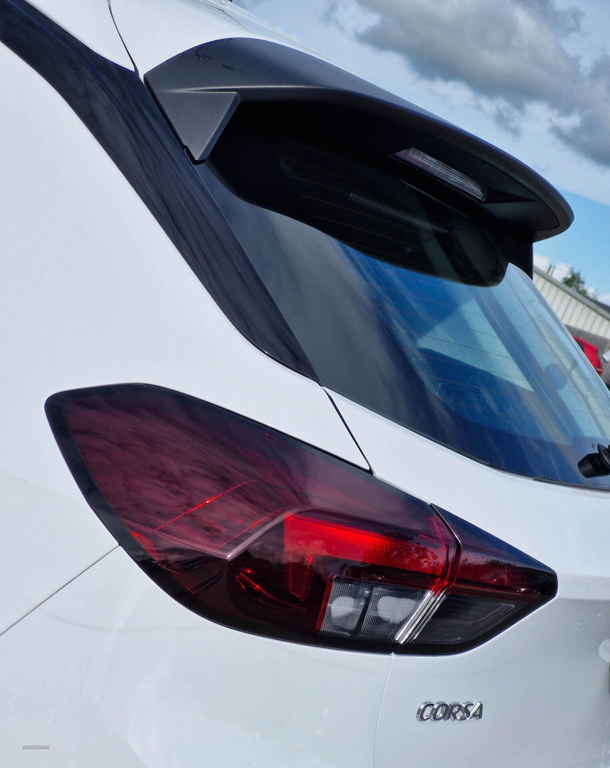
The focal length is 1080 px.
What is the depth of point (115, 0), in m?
1.409
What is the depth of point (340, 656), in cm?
112.8
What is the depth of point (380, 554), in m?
1.142
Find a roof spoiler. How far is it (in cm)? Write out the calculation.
Location: (399, 127)
Edge pixels: (169, 59), (571, 213)
Size in the image = √((571 - 169)² + (213 - 59)²) = 430 px
Physical size ≈ 55.6 cm
Distance from the camera = focal length · physical size / size in the image = 1080 · 55.6 / 430 = 139.6 cm
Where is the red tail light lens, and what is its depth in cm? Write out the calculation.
Location: (284, 531)
Edge pixels: (50, 423), (515, 619)
Size in the image = √((515 - 50)² + (619 - 423)²) = 505 px
Physical size ≈ 53.0 cm
Distance from the camera = focal length · physical size / size in the image = 1080 · 53.0 / 505 = 113.3 cm
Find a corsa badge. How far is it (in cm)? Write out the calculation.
Location: (449, 710)
Edge pixels: (417, 711), (483, 710)
Size in the image = √((483 - 417)² + (711 - 710)²) = 66 px
Physical size ≈ 7.1 cm
Distance from the camera = focal length · physical size / size in the image = 1080 · 7.1 / 66 = 116.2 cm
